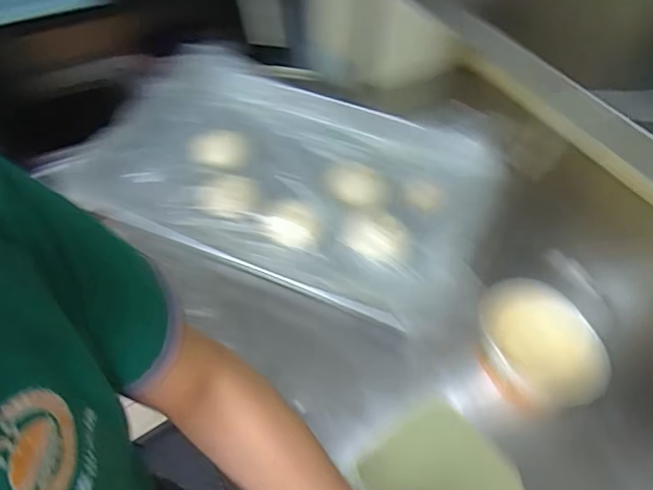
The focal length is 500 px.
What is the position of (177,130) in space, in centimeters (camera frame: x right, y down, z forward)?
(-26.4, -20.2, 88.5)

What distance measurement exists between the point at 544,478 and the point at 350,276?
39.8 centimetres

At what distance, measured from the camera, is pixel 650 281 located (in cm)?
101.3

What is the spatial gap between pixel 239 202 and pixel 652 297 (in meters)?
0.852

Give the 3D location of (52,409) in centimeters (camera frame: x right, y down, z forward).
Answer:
(-13.2, 8.0, 24.2)

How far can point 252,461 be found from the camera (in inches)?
14.82

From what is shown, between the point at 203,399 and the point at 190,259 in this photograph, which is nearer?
the point at 203,399

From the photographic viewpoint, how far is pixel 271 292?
730mm

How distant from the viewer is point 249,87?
3.194ft

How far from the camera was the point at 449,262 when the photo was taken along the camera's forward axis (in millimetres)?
700

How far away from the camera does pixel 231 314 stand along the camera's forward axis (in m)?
0.734

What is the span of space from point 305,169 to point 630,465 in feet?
2.105

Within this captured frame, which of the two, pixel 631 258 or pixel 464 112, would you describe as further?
pixel 631 258

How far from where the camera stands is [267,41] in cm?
171.5

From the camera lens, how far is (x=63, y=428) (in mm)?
246

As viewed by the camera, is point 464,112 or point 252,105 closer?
point 464,112

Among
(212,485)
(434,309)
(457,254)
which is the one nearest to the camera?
(434,309)

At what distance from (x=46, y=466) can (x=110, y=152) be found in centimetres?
70.7

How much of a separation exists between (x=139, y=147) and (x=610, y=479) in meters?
0.880

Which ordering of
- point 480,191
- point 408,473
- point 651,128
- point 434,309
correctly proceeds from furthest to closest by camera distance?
1. point 480,191
2. point 434,309
3. point 408,473
4. point 651,128

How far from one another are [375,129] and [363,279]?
13.82 inches

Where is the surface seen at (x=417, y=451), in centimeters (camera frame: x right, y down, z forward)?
(10.4, 23.6, 57.2)

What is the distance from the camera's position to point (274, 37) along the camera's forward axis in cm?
169.6
